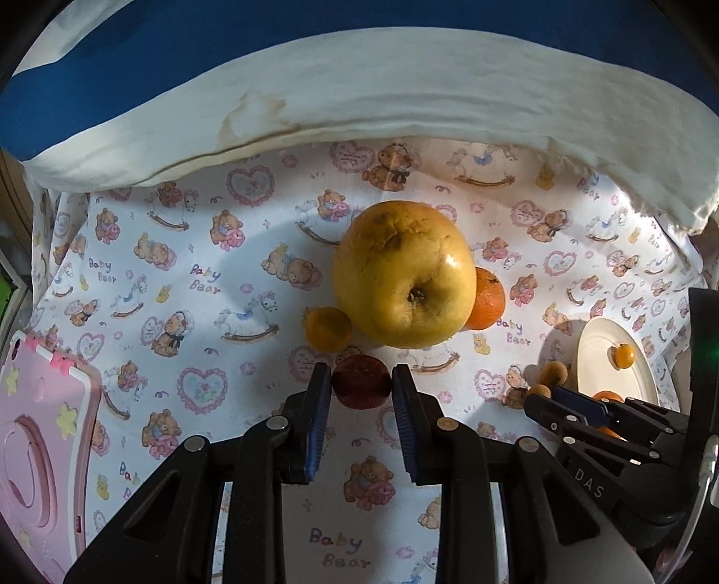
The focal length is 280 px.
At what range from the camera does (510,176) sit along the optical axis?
0.147 meters

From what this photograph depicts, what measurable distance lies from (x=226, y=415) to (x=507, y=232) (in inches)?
9.19

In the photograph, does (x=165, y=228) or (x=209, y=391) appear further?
(x=165, y=228)

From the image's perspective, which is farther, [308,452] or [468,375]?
[468,375]

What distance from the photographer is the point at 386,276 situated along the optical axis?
0.133 metres

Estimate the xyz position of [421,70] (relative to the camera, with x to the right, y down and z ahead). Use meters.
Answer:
(0.021, -0.077, 0.067)

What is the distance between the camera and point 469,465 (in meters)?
0.060

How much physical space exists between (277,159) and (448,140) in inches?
4.27

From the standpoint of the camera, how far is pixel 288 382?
0.164 metres

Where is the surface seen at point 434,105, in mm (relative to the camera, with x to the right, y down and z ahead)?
(26, -67, 76)

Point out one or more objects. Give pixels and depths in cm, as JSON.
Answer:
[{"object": "small dark-red fruit", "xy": [361, 381], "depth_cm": 12.2}, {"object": "big yellow fruit", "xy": [403, 280], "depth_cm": 13.3}]

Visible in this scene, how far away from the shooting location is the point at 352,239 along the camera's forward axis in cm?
14.7

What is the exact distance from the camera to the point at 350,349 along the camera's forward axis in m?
0.184

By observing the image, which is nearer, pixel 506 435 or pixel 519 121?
pixel 519 121

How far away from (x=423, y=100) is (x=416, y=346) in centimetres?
12.6

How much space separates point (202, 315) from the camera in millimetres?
179

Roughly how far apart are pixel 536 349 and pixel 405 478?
16.1 cm

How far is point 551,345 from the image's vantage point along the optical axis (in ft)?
0.700
